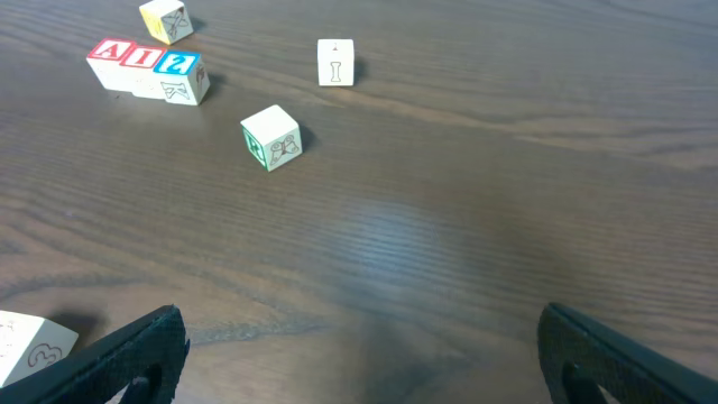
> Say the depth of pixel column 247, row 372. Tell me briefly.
Roughly 18.6 centimeters from the viewpoint.
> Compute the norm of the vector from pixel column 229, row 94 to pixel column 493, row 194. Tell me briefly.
Roughly 23.0 centimeters.
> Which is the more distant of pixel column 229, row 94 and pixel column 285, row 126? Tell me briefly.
Probably pixel column 229, row 94.
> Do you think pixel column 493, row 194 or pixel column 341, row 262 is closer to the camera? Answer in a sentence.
Pixel column 341, row 262 sits closer.
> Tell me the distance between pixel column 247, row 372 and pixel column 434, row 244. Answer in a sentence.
That's roughly 13.1 centimeters.
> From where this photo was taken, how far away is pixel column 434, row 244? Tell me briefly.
Roughly 23.3 centimeters from the viewpoint.
